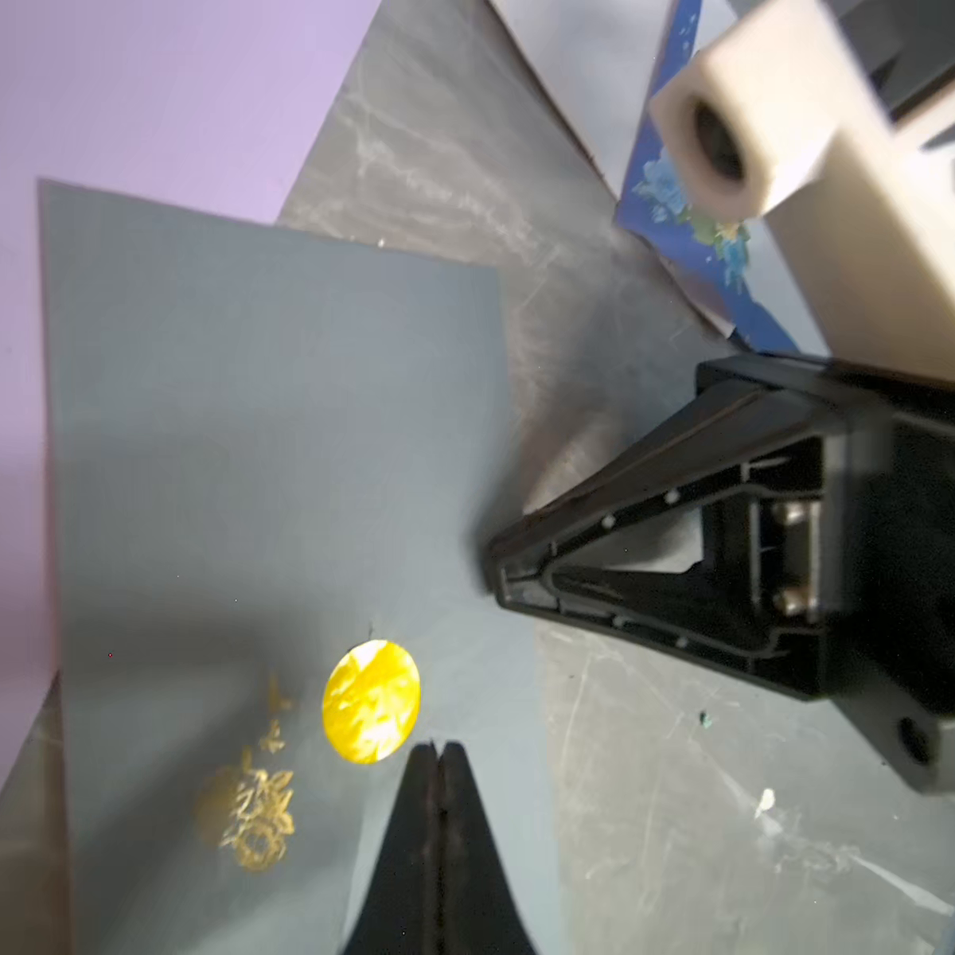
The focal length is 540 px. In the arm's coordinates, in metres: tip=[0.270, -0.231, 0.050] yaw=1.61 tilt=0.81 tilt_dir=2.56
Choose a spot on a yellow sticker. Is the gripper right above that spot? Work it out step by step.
Yellow sticker: at (370, 711)
Going straight down, the gripper lands at: (369, 725)
Error right in the picture ≈ 0.000 m
Error up in the picture ≈ 0.003 m
Picture right, in the arm's axes = (cos(yaw), sin(yaw)) = (cos(1.61), sin(1.61)) = (-0.039, 0.999)
Picture up, in the arm's axes = (-sin(yaw), cos(yaw)) = (-0.999, -0.039)
Move = error right × picture right + error up × picture up = 0.000 × (-0.039, 0.999) + 0.003 × (-0.999, -0.039) = (-0.003, 0.000) m
New position = tip + move = (0.270, -0.231) + (-0.003, 0.000) = (0.267, -0.231) m
Distance to move = √((-0.003)² + 0.000²) = 0.003 m
Lined up (within 0.02 m)? 0.003 < 0.02, so yes
